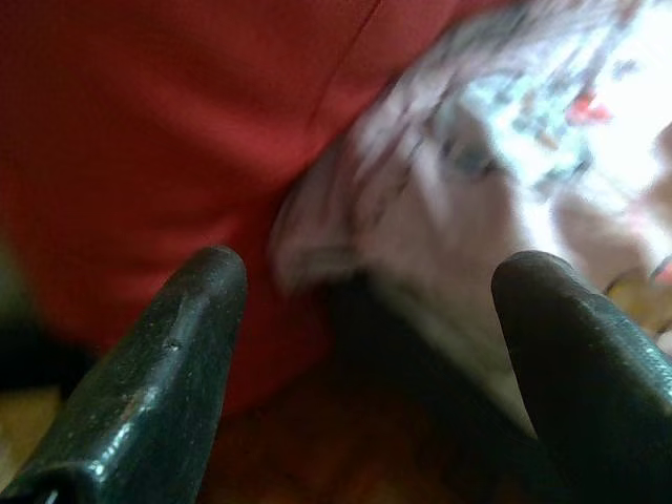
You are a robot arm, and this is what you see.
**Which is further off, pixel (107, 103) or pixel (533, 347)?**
pixel (107, 103)

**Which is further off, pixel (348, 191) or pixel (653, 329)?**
pixel (348, 191)

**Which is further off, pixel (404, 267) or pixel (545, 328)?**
pixel (404, 267)

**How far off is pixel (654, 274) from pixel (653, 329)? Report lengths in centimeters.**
4.4

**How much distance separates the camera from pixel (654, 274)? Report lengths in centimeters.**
34.2

